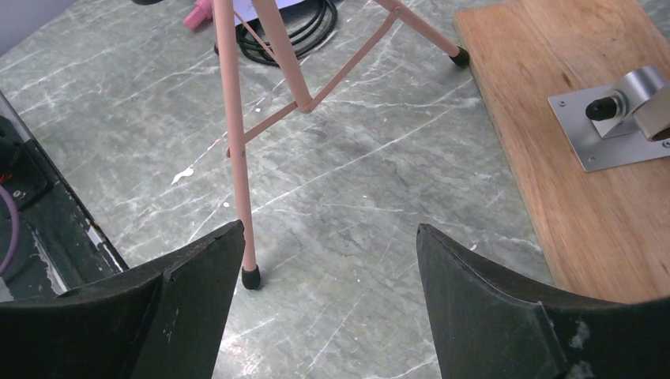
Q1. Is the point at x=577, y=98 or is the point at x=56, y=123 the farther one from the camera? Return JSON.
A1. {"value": "point at x=56, y=123"}

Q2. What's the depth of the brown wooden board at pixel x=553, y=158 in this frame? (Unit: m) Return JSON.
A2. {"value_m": 0.369}

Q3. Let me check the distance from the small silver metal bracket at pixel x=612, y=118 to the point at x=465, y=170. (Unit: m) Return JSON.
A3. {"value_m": 0.149}

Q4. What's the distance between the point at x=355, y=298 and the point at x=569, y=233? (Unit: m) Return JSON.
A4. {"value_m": 0.222}

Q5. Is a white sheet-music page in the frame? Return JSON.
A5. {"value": false}

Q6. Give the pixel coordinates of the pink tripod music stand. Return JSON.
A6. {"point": [233, 142]}

